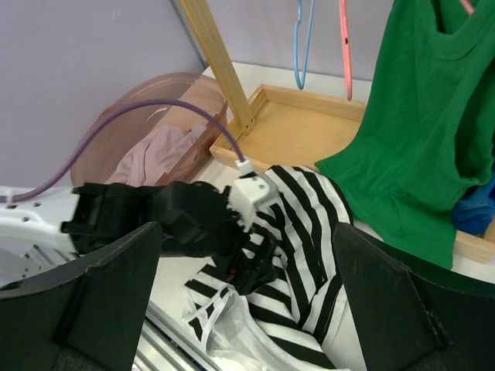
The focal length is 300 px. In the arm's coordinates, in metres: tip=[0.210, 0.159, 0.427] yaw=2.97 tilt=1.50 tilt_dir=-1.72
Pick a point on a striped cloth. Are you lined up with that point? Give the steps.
Striped cloth: at (291, 317)
Where the gripper would land if it went straight down: (332, 349)
Offset right in the picture ≈ -0.054 m
Offset up in the picture ≈ 0.042 m
Picture right, in the arm's axes = (cos(yaw), sin(yaw)) = (cos(2.97), sin(2.97)) = (-0.985, 0.171)
Picture up, in the arm's axes = (-sin(yaw), cos(yaw)) = (-0.171, -0.985)
Move = offset right × picture right + offset up × picture up = -0.054 × (-0.985, 0.171) + 0.042 × (-0.171, -0.985) = (0.046, -0.051) m
Target = tip + move = (0.210, 0.159) + (0.046, -0.051) = (0.256, 0.108) m
Distance to move = √(0.046² + (-0.051)²) = 0.069 m
Lined up (within 0.02 m)? 0.069 ≥ 0.02, so no
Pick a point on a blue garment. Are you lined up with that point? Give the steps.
Blue garment: at (473, 212)
Where the gripper would land if it went straight down: (332, 349)
Offset right in the picture ≈ 0.231 m
Offset up in the picture ≈ 0.151 m
Picture right, in the arm's axes = (cos(yaw), sin(yaw)) = (cos(2.97), sin(2.97)) = (-0.985, 0.171)
Picture up, in the arm's axes = (-sin(yaw), cos(yaw)) = (-0.171, -0.985)
Move = offset right × picture right + offset up × picture up = 0.231 × (-0.985, 0.171) + 0.151 × (-0.171, -0.985) = (-0.253, -0.109) m
Target = tip + move = (0.210, 0.159) + (-0.253, -0.109) = (-0.043, 0.050) m
Distance to move = √((-0.253)² + (-0.109)²) = 0.275 m
Lined up (within 0.02 m)? 0.275 ≥ 0.02, so no
